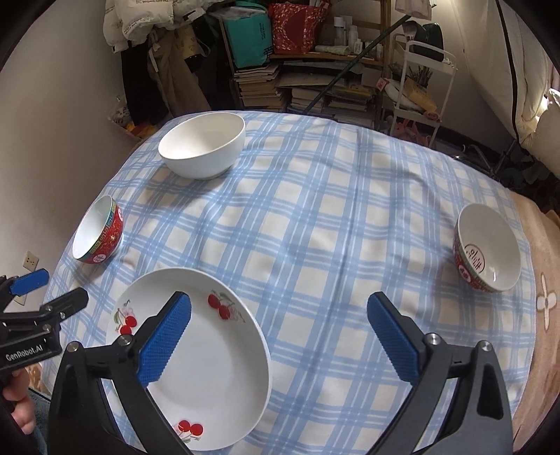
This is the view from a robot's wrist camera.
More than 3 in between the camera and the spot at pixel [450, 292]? Yes
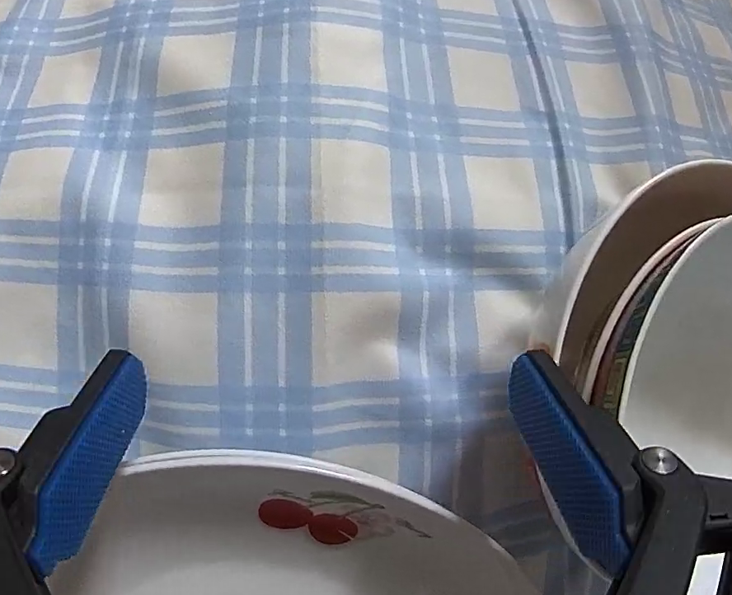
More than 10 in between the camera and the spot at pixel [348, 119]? No
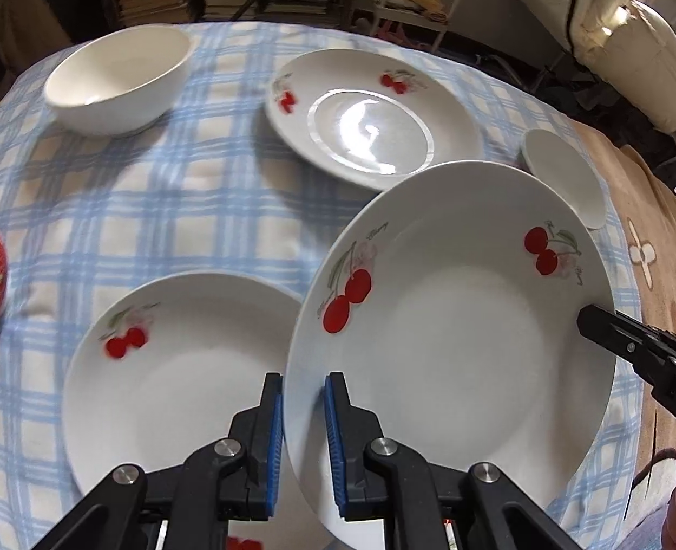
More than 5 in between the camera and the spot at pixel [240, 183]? Yes
